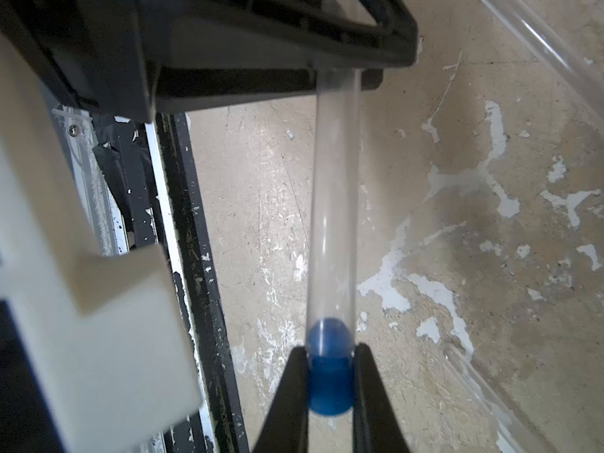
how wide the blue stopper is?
Just about 0.013 m.
